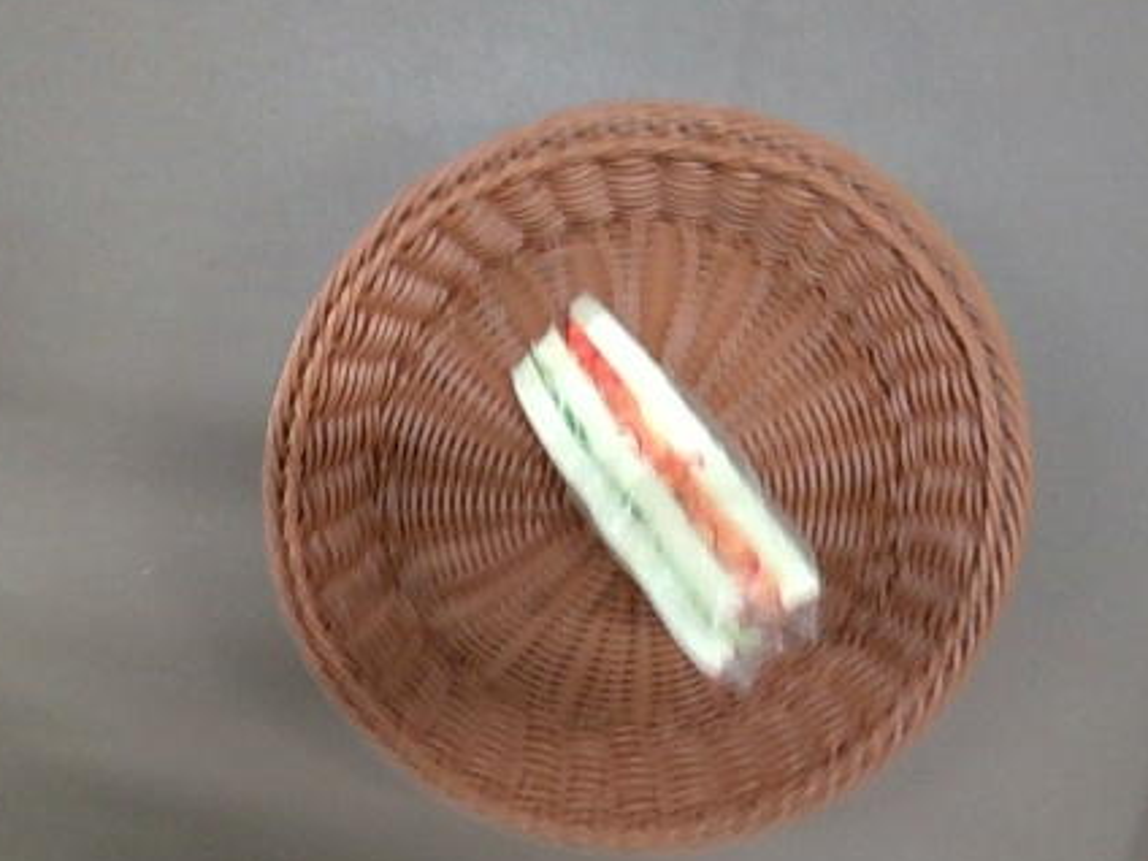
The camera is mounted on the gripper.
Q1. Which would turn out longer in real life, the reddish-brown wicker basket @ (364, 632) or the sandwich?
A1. reddish-brown wicker basket

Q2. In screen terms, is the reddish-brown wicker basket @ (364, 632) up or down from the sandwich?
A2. down

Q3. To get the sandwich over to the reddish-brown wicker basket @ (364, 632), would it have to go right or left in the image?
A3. left

